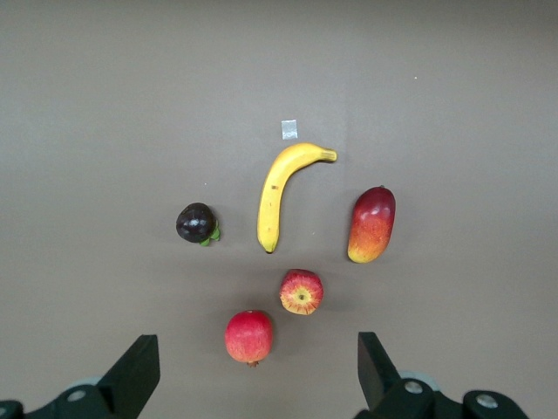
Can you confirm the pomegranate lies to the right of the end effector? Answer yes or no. no
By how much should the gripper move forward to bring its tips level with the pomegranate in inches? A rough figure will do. 13
